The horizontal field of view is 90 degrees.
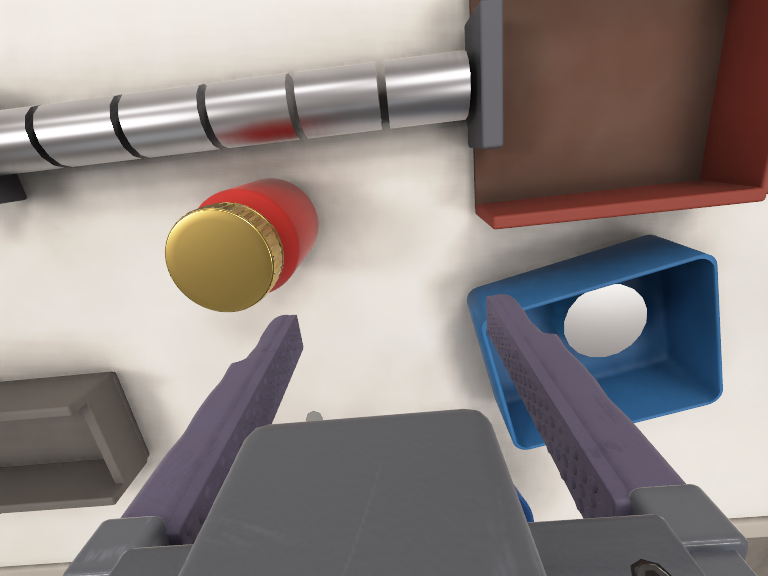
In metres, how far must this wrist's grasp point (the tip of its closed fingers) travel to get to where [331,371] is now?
0.17

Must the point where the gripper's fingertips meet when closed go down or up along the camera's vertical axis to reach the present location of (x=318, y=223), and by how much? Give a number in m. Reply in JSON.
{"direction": "up", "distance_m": 0.060}

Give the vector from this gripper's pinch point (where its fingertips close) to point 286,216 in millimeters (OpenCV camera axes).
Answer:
(-55, -53, 36)

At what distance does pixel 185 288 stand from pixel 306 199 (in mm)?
101

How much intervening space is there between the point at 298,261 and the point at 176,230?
0.207 feet

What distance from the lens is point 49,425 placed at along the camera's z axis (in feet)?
1.09

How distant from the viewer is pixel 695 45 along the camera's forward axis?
227 millimetres

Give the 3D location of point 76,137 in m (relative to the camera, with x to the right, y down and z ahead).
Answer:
(-0.175, -0.085, 0.220)

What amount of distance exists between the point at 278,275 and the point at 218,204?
0.04m

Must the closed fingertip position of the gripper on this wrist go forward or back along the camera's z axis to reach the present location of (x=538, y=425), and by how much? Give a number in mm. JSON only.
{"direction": "back", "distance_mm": 61}

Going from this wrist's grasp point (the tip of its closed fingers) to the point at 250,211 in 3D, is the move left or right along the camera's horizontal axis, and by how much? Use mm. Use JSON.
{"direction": "left", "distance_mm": 67}

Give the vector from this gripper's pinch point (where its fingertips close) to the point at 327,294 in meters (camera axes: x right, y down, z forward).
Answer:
(-0.046, -0.010, 0.125)

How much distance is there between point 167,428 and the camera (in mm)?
339

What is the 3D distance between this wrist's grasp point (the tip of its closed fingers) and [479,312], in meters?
0.10

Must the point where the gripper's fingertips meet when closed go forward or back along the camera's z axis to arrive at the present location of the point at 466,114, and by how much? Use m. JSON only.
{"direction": "forward", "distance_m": 0.053}

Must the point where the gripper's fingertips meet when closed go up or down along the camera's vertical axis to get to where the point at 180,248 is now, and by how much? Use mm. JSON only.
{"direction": "up", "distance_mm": 33}

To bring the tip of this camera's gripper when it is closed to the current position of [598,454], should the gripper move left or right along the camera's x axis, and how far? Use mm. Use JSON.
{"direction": "right", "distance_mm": 40}

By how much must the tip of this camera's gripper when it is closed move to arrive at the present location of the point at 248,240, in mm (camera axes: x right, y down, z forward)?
(-65, -37, 8)

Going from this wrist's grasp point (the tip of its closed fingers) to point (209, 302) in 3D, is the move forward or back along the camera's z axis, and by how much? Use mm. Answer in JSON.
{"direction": "forward", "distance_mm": 19}

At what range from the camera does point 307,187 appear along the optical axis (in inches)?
10.42
